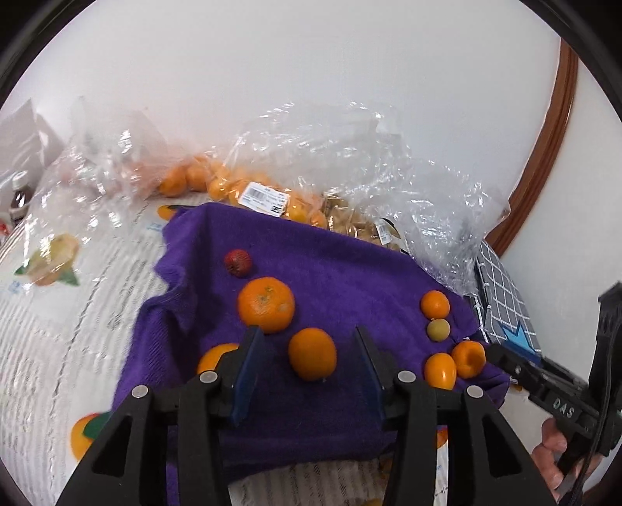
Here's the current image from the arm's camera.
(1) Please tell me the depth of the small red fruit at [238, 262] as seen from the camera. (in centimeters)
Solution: 19
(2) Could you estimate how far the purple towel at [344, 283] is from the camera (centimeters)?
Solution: 26
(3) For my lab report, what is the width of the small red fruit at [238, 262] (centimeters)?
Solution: 2
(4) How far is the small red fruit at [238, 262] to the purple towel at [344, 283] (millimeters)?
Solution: 118
